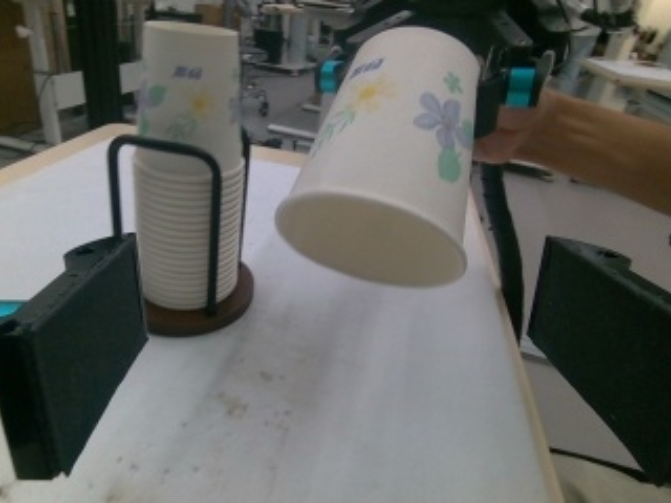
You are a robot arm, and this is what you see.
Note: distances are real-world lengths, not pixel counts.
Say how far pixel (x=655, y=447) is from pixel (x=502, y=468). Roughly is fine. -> My estimate is 21 cm.
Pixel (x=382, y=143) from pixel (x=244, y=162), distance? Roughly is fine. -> About 18 cm, straight-line.
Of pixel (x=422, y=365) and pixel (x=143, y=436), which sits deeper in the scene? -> Pixel (x=422, y=365) is more distant.
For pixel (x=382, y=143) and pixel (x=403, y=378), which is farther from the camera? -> Pixel (x=403, y=378) is further.
